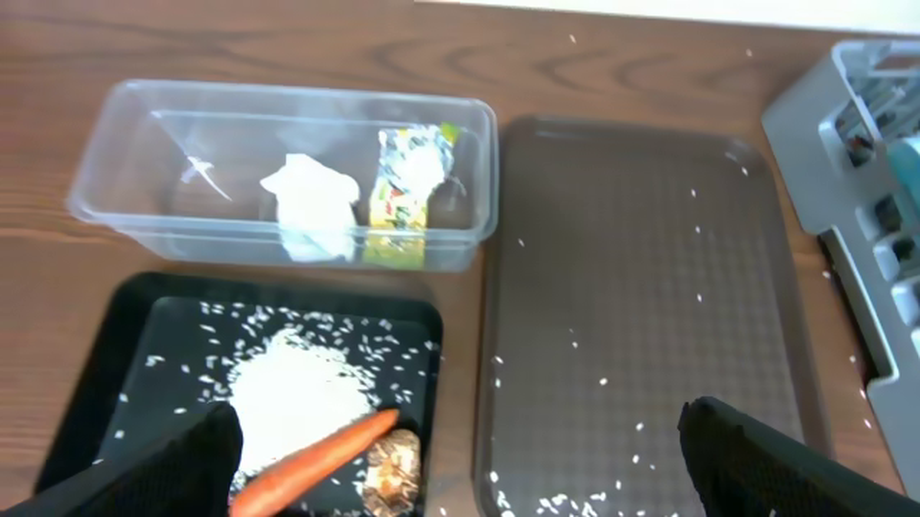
find the forward offset of the yellow-green wrapper from the fingertips along the approach axis
Measure in mm. Tell me briefly.
Answer:
339mm forward.
Which one's closer to the fingers, the carrot or the dark brown serving tray at (649, 287)? Answer in a sentence.
Answer:
Pretty sure it's the carrot.
how far to the white tissue from the fingertips
Measure in mm. Tell me briefly.
Answer:
Estimated at 381mm.
Euclidean distance, fingertips → the black tray at (130, 358)? Measure in mm. Answer in a sentence.
Answer:
The black tray at (130, 358) is 402mm away.
Relative to the hand, does the yellow-green wrapper fall on the left or right? Tell me briefly.
Answer:
left
